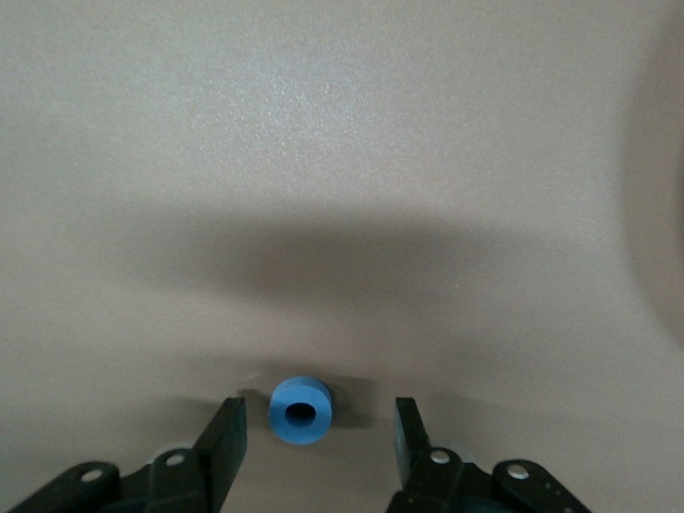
The depth of the spot at pixel column 532, row 219 is 15.6 cm.
The depth of the spot at pixel column 107, row 197 is 14.6 cm.
The depth of the spot at pixel column 166, row 60 is 13.9 cm.
The depth of the spot at pixel column 78, row 97 is 14.0 cm.
